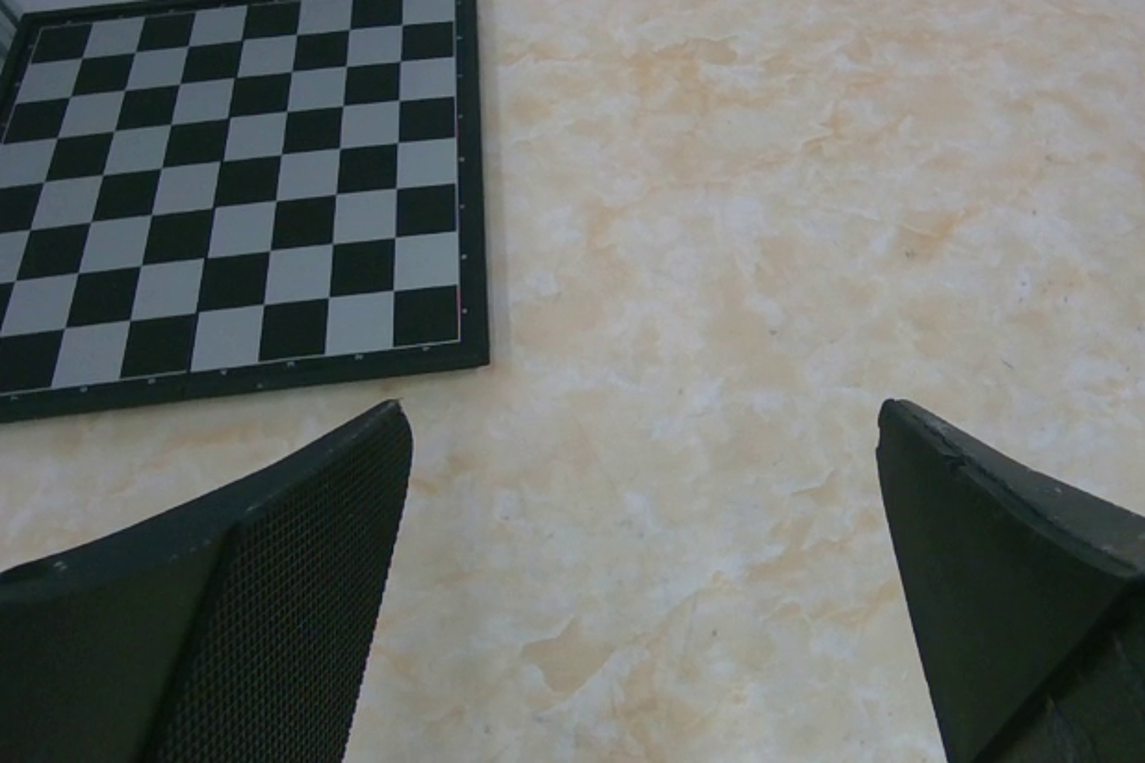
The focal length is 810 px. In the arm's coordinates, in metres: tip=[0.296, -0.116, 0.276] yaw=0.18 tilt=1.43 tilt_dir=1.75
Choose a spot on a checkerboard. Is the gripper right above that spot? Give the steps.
Checkerboard: at (212, 242)
Going straight down, the gripper lands at: (643, 658)
Gap right in the image ≈ -0.249 m
Gap up in the image ≈ 0.219 m
Image right, in the arm's axes = (cos(yaw), sin(yaw)) = (cos(0.18), sin(0.18)) = (0.984, 0.179)
Image up, in the arm's axes = (-sin(yaw), cos(yaw)) = (-0.179, 0.984)
Move = gap right × image right + gap up × image up = -0.249 × (0.984, 0.179) + 0.219 × (-0.179, 0.984) = (-0.284, 0.171) m
New position = tip + move = (0.296, -0.116) + (-0.284, 0.171) = (0.012, 0.055) m
Length of the move = √((-0.284)² + 0.171²) = 0.332 m
Lined up (within 0.02 m)? 0.332 ≥ 0.02, so no
